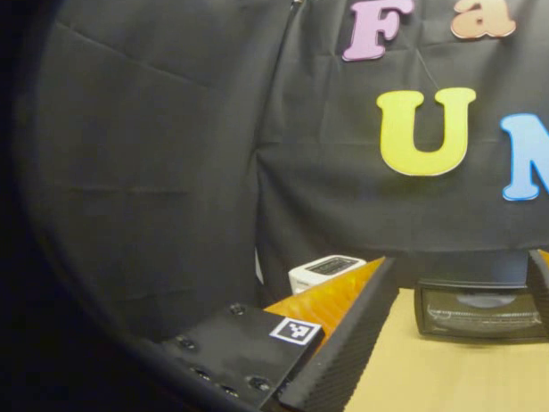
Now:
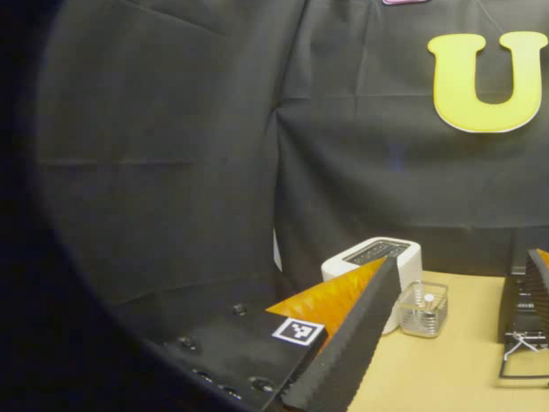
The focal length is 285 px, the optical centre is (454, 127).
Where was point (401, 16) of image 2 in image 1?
[357, 72]
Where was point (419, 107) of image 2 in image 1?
[369, 154]
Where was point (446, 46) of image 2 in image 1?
[391, 102]
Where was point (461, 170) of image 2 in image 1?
[402, 205]
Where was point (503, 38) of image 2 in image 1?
[438, 94]
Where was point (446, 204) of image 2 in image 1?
[391, 232]
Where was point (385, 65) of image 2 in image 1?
[343, 117]
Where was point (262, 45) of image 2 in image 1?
[243, 97]
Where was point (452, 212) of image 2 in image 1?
[396, 239]
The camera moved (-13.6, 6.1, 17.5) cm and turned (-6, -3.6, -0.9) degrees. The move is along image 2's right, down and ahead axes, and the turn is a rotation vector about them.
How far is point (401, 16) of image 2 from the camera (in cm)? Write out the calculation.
Match in image 1: (357, 72)
Lens distortion: too large to triangulate
Depth by eye ≈ 90.1 cm
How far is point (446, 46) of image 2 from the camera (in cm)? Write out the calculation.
Match in image 1: (391, 102)
Lens distortion: too large to triangulate
Depth by eye ≈ 84.1 cm
